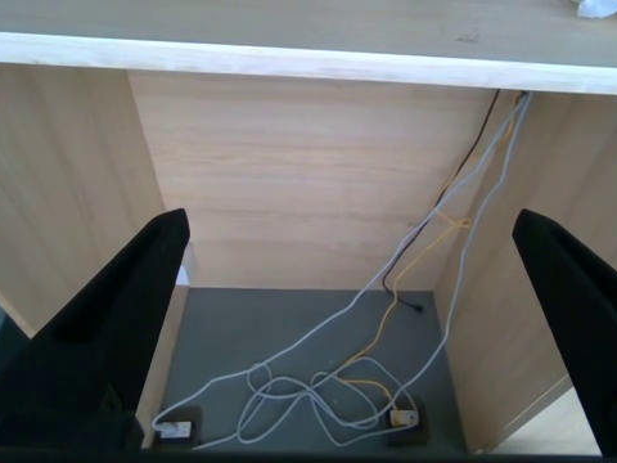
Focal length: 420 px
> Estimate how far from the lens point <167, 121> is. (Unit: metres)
About 0.83 metres.
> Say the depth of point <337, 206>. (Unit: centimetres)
About 101 centimetres.
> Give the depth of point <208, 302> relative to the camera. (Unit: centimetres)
About 119 centimetres.
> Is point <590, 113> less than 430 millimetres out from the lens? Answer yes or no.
No.
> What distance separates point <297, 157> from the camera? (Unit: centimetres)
About 90 centimetres.
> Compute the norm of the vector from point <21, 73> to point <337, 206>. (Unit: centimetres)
About 65 centimetres.
